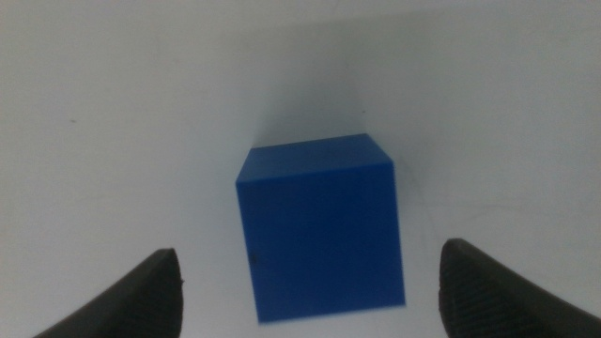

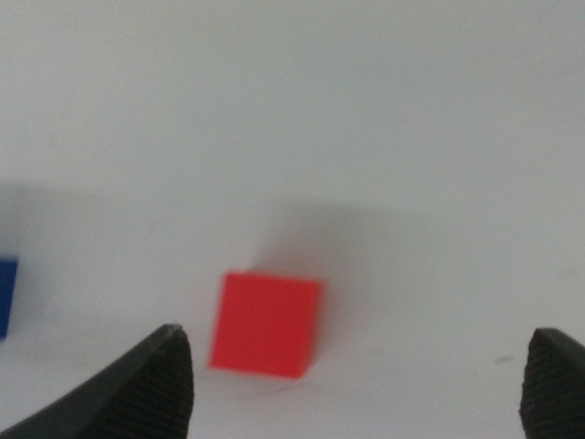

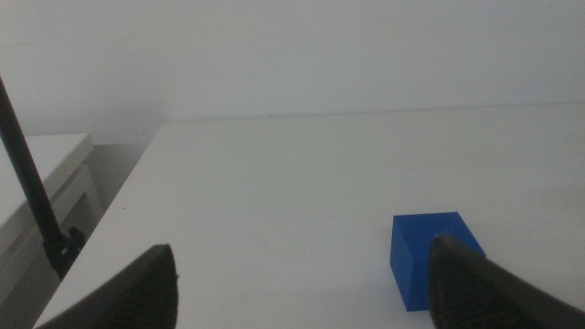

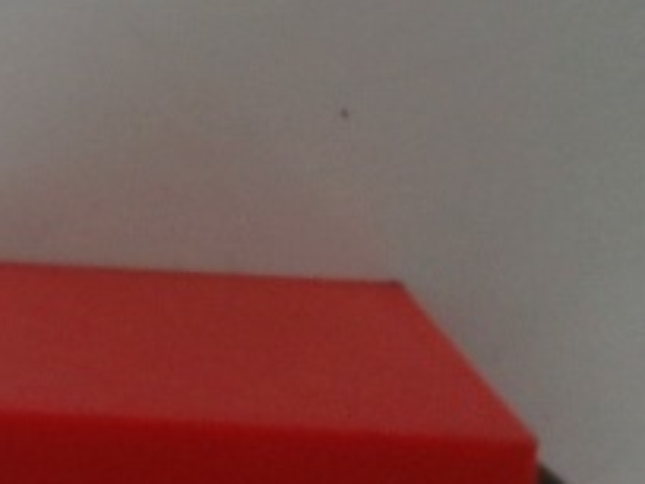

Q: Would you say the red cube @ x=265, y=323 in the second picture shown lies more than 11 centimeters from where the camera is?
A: Yes
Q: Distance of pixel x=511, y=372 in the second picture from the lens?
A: 30.9 centimeters
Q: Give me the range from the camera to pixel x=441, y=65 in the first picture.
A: 17.1 centimeters
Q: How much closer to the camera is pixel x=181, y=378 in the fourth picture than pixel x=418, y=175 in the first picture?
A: 8.0 centimeters
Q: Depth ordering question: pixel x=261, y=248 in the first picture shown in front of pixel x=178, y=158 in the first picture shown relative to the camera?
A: Yes
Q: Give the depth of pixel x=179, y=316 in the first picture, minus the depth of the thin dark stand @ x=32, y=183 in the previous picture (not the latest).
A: -32.2 centimeters
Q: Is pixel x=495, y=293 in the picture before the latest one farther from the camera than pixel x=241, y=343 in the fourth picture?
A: No
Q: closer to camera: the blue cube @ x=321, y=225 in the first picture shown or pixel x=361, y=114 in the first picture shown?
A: The blue cube @ x=321, y=225 in the first picture shown
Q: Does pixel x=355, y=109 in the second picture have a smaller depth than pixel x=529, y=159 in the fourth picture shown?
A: No
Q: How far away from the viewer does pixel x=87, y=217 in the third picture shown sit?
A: 64.5 centimeters
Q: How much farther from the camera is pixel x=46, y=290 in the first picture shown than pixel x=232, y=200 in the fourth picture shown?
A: 5.6 centimeters
